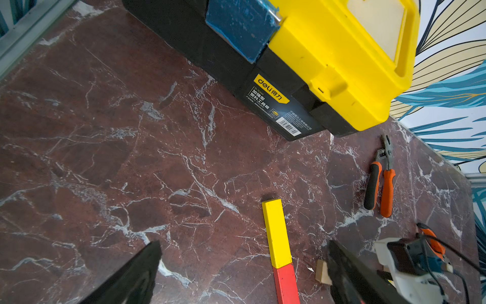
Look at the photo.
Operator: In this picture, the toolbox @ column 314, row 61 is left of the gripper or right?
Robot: right
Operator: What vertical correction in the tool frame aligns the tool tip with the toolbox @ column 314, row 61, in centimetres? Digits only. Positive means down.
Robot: -8.7
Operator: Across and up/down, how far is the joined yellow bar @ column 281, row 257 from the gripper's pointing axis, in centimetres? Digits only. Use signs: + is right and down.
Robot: [5.8, 16.0]
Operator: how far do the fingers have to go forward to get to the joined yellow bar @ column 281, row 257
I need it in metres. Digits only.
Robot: 0.100
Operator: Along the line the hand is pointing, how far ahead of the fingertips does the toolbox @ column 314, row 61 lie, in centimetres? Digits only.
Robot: 11.4
